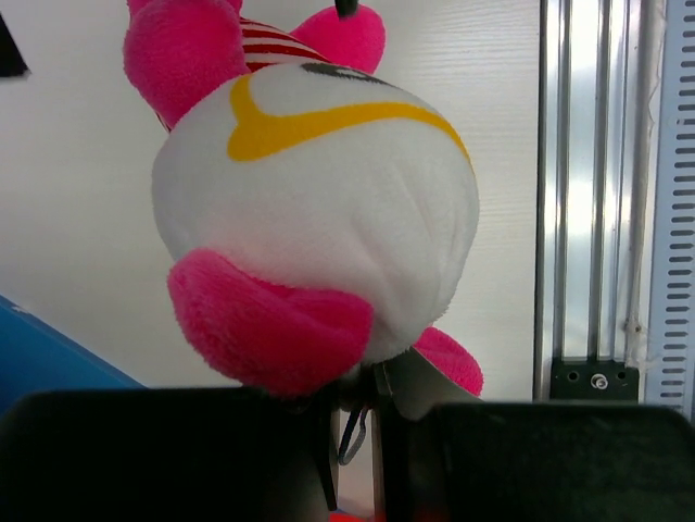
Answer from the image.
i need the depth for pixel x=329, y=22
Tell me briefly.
Roughly 0.191 meters.
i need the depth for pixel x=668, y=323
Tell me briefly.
Roughly 0.359 meters.
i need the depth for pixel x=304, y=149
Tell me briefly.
Roughly 0.079 meters.
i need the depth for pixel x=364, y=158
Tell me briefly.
Roughly 0.080 meters.
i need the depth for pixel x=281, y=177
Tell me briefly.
Roughly 0.077 meters.
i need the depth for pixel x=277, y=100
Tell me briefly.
Roughly 0.085 meters.
